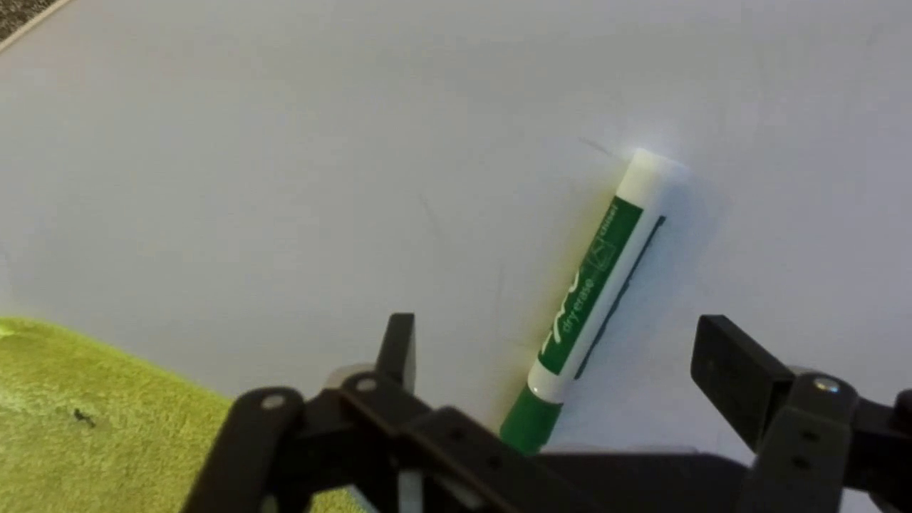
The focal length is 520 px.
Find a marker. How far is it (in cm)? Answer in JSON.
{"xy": [591, 285], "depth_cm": 18.0}
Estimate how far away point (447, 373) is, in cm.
20.3
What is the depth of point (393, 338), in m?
0.137
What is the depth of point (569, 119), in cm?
17.3
